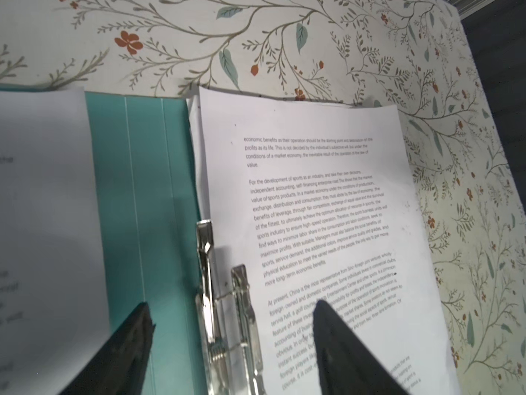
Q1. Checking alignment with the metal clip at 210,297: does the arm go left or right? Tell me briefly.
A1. To grasp the metal clip at 210,297, the jaws have to slide left.

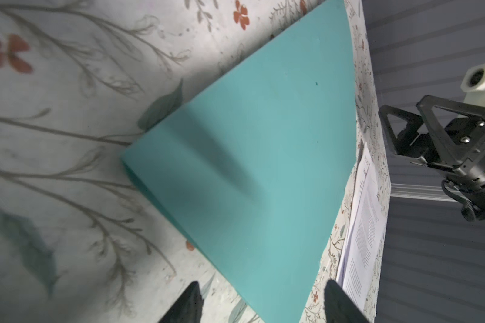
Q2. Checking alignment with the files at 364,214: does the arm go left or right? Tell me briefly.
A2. To grasp the files at 364,214, the jaws have to slide right.

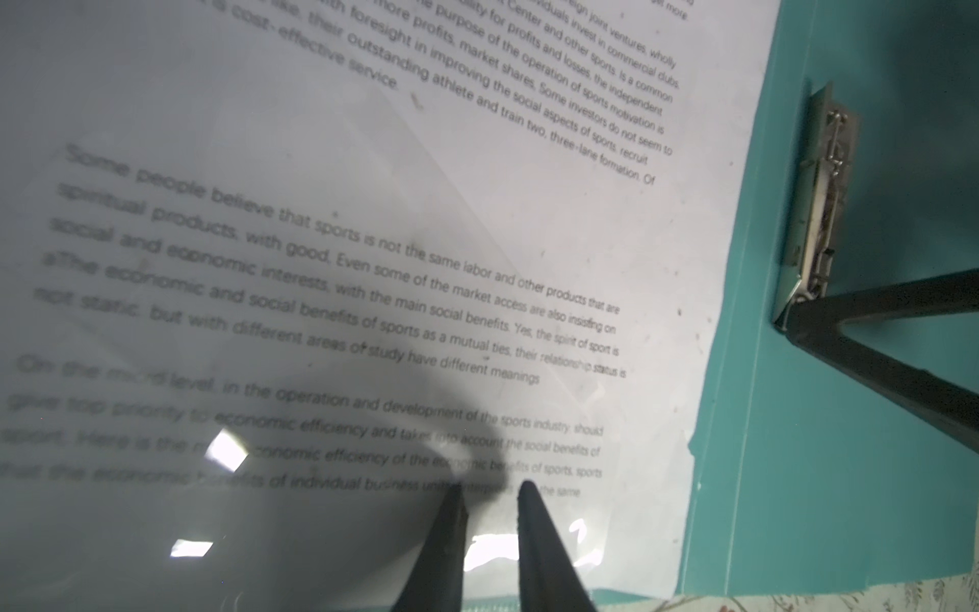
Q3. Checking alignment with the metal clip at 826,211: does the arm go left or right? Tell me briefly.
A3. To grasp the metal clip at 826,211, the jaws have to slide right.

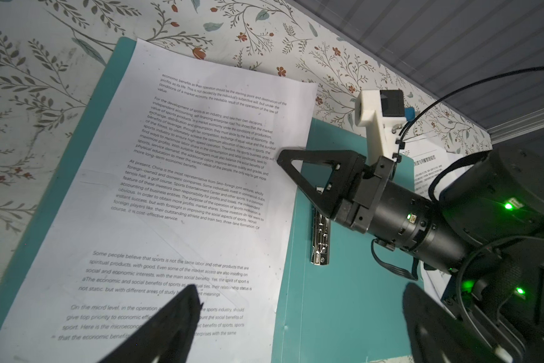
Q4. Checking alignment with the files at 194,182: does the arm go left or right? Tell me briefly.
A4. To grasp the files at 194,182, the jaws have to slide left.

